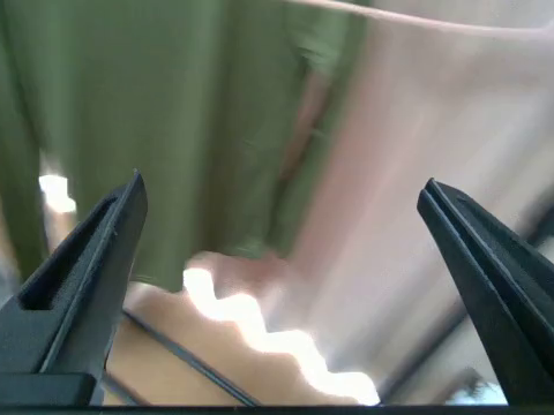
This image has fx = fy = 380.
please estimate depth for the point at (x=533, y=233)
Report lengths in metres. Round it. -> 0.59 metres
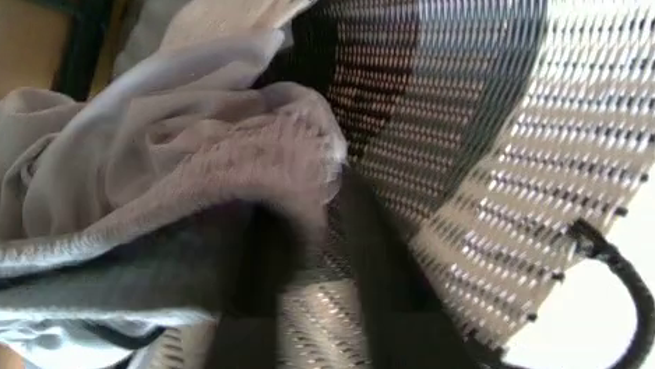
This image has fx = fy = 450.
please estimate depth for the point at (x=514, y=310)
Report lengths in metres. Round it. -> 0.36 metres
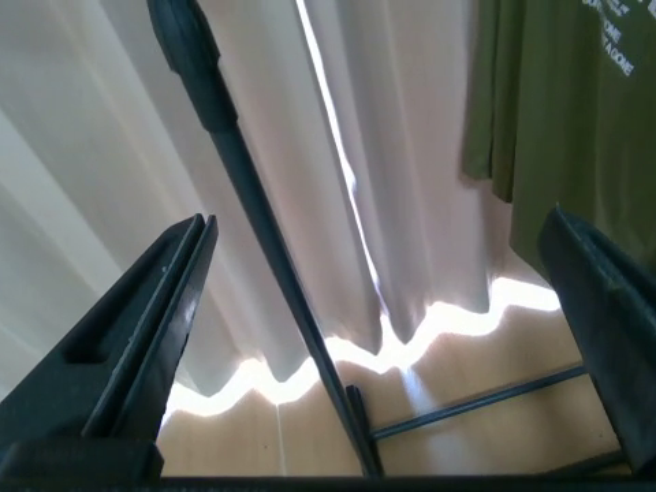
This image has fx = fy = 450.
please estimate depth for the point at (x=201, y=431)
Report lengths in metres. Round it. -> 0.88 metres
